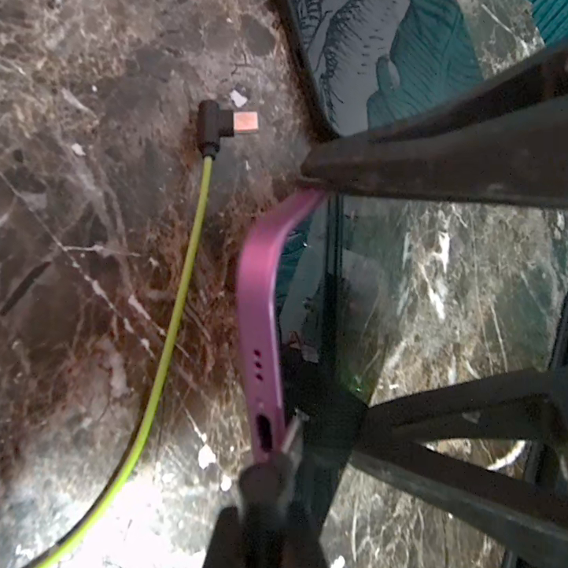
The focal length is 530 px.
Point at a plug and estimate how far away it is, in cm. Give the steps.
Pixel: (221, 123)
Opposite edges: (197, 128), (257, 128)
Span in pixels = 257 − 197 = 60 px
Actual span ≈ 2.0 cm
Distance from the camera = focal length × actual span / span in pixels = 530 × 2.0 / 60 = 17.7 cm
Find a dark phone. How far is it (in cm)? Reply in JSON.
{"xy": [383, 47], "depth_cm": 25.3}
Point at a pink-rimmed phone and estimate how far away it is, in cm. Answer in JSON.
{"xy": [278, 221], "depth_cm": 10.0}
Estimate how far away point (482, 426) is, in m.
0.156
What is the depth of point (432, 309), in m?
0.248
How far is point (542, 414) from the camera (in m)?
0.156
